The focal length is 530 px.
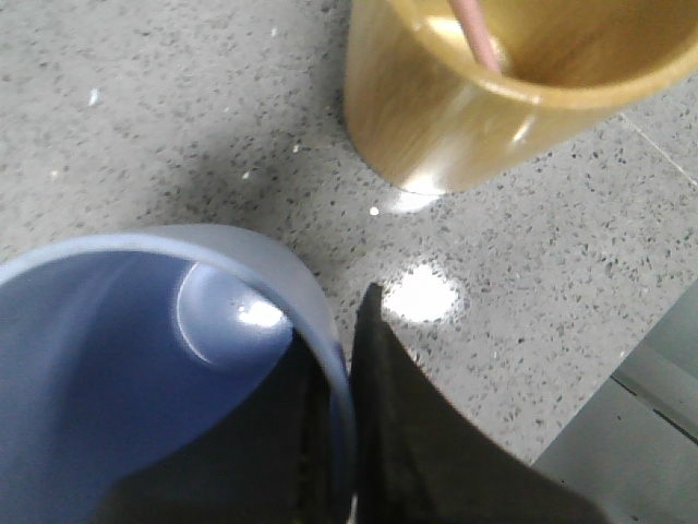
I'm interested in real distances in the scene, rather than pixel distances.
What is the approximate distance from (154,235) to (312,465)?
0.147ft

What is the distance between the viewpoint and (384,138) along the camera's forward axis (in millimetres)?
170

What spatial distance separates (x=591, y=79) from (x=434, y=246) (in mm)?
90

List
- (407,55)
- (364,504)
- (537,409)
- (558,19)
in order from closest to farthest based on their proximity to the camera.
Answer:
(364,504)
(407,55)
(558,19)
(537,409)

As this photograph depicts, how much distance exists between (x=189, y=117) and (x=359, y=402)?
166 millimetres

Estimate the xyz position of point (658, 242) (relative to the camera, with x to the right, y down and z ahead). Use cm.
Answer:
(13.2, 0.2, 23.1)

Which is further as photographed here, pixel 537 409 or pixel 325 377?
pixel 537 409

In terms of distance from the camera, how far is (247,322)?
20.1 cm

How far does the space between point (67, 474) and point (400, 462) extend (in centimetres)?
9.1

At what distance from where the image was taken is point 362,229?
228 mm

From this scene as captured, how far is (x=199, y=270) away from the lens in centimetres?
19.6

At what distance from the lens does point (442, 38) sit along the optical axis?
3.98 inches

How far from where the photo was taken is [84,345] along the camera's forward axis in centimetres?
13.9

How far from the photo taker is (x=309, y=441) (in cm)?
7.2

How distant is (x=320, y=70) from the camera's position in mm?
230

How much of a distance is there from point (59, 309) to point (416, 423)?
8.9 centimetres

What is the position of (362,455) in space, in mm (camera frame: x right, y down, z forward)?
(2, 37, 90)

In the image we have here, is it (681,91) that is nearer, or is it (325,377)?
(325,377)

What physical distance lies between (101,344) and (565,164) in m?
0.191

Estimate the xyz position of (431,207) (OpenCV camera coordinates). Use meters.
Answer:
(0.035, -0.013, 0.229)

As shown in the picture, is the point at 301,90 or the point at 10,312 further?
the point at 301,90

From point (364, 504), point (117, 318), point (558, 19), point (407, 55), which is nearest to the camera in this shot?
point (364, 504)

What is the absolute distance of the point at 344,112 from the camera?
0.224m
